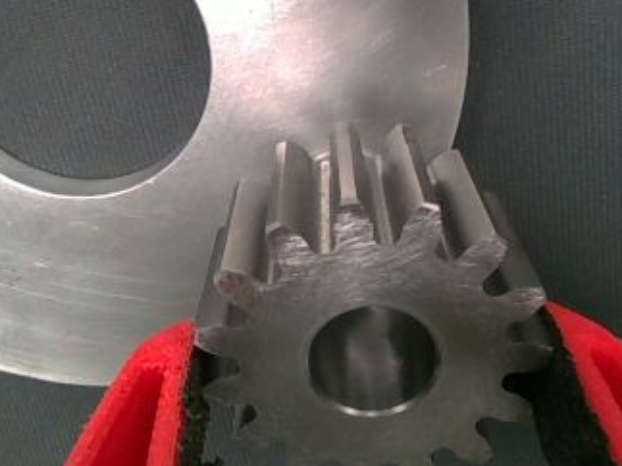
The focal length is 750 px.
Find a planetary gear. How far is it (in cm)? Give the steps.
Pixel: (372, 336)
Edge pixels: (346, 124), (390, 464)
Span in pixels = √((390 − 346)² + (464 − 124)²) = 343 px
Actual span ≈ 4.3 cm
Depth = focal length × actual span ÷ span in pixels = 750 × 4.3 ÷ 343 = 9.4 cm
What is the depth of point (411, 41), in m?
0.125
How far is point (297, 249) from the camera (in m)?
0.080
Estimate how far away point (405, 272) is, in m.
0.081
